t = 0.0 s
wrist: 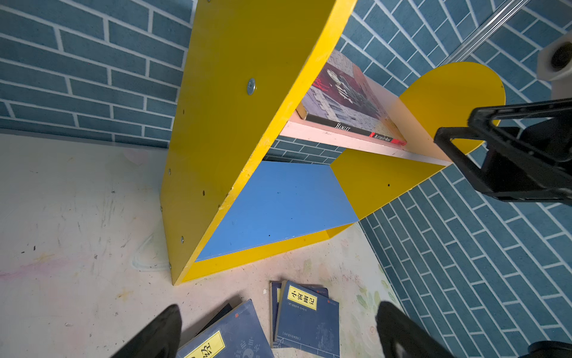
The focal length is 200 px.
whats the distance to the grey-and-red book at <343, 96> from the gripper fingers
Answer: ~19.5 cm
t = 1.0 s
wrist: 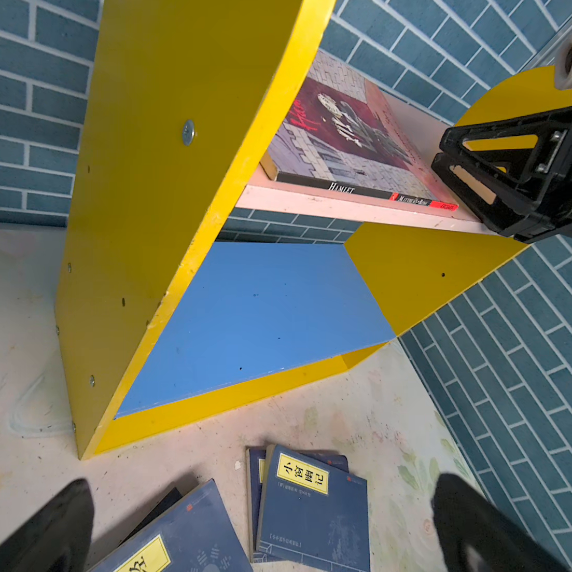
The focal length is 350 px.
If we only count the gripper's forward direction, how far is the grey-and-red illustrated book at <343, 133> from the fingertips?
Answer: ~17.8 cm
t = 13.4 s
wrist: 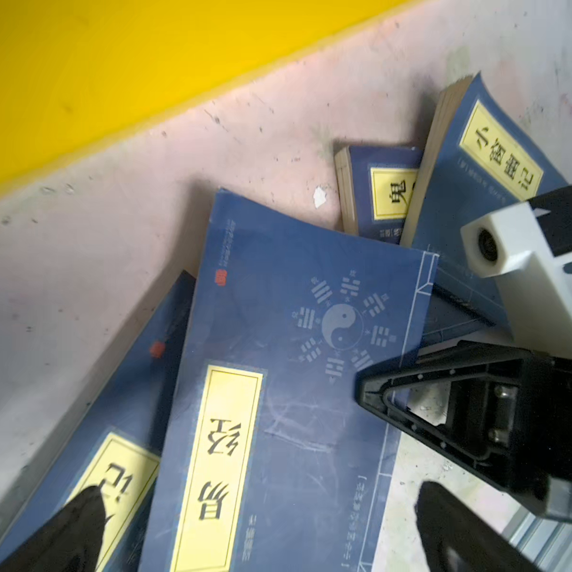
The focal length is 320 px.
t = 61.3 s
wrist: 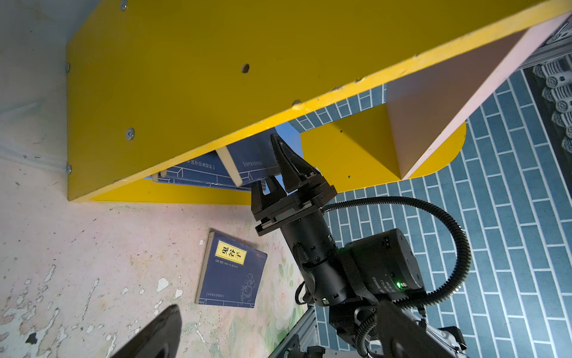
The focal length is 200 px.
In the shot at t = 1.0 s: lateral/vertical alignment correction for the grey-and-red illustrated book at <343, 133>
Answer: Right by 5.5 cm; up by 7.1 cm
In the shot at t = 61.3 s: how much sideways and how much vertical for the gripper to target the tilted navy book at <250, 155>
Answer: Left by 2.9 cm; up by 2.3 cm
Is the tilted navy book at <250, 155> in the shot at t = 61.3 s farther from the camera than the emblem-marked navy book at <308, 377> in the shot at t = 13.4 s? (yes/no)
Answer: Yes
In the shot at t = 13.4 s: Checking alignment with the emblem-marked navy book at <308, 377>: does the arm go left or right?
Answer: Right
